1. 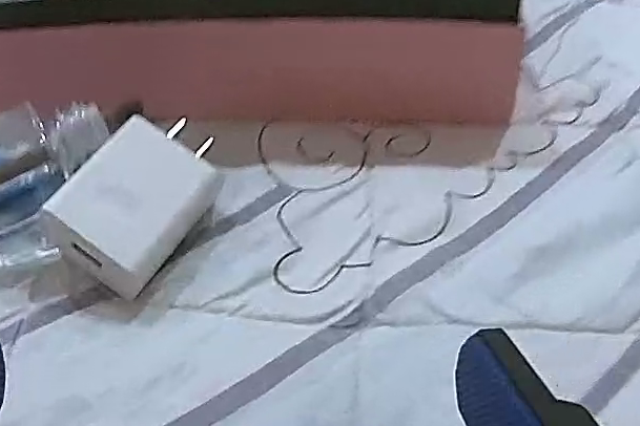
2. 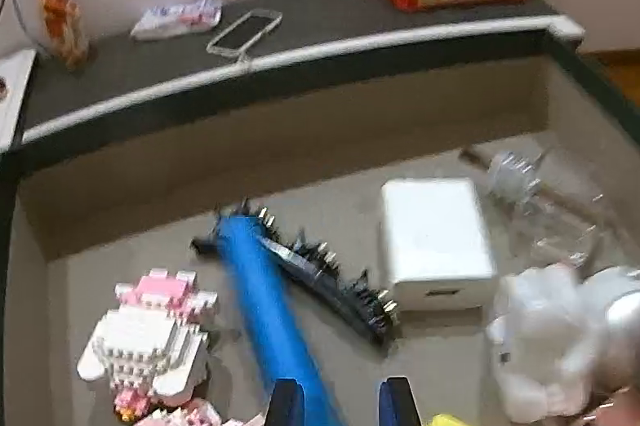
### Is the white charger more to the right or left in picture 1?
left

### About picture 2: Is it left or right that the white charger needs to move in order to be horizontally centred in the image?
left

